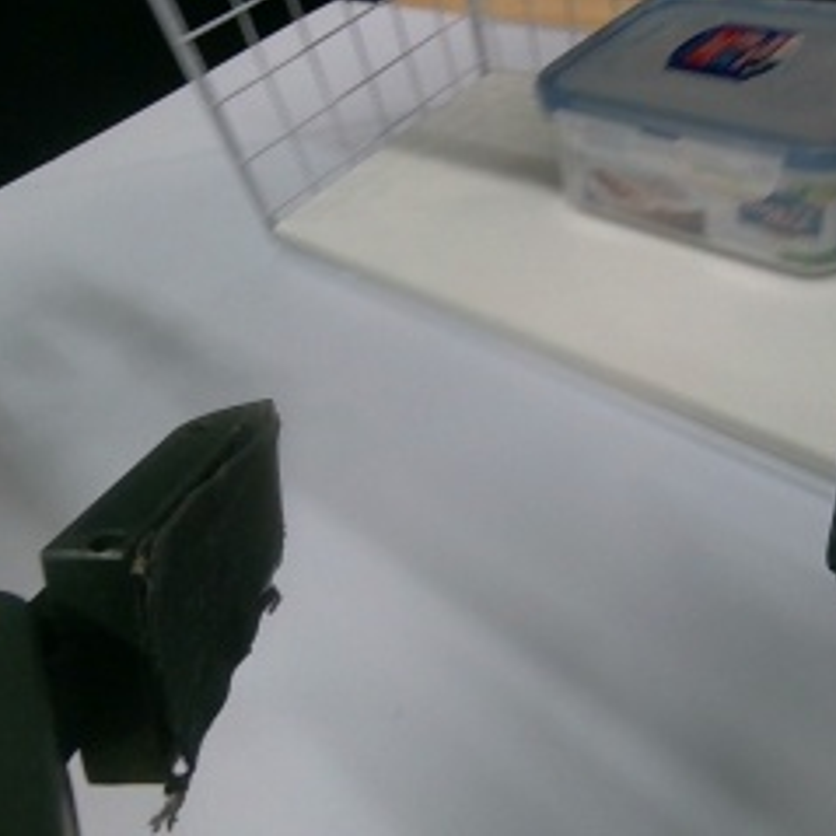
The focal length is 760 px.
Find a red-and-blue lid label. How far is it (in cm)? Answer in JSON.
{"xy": [722, 50], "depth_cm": 25.4}
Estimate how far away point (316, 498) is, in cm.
24.5
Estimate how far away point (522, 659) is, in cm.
19.4
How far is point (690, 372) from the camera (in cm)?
23.1
